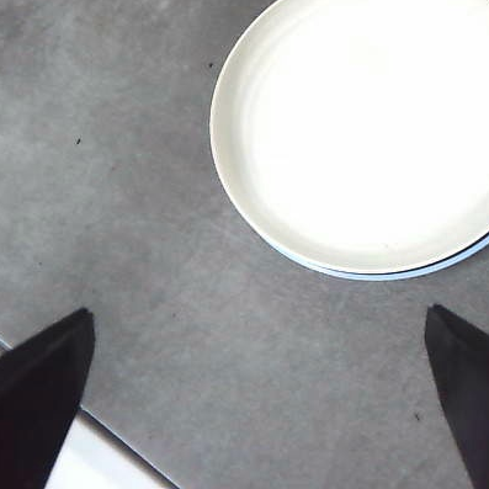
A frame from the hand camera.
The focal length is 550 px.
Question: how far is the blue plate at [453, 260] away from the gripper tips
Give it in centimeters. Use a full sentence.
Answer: Distance from the claw tips to the blue plate at [453, 260] is estimated at 22.0 cm.

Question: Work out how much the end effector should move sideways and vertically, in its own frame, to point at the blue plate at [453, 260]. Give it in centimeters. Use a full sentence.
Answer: The sideways and vertical offset from the gripper's axis to the blue plate at [453, 260] is 10.9 cm right and 7.8 cm down.

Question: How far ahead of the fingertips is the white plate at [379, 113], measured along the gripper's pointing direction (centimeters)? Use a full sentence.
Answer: Along where the gripper points, the separation between its tips and the white plate at [379, 113] is 25.9 cm.

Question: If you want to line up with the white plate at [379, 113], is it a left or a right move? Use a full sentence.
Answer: Relative to the end effector, the white plate at [379, 113] falls on the right.

